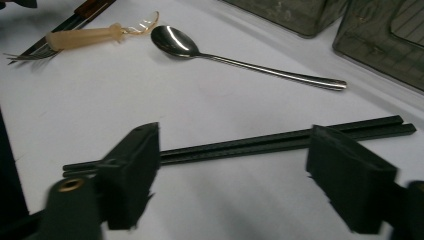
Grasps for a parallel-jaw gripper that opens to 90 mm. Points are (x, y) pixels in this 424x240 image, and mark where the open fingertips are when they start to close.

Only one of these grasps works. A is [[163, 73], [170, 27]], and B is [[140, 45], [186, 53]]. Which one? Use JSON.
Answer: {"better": "A", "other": "slips"}

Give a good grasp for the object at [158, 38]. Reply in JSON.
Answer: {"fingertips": [[154, 65], [191, 30]]}

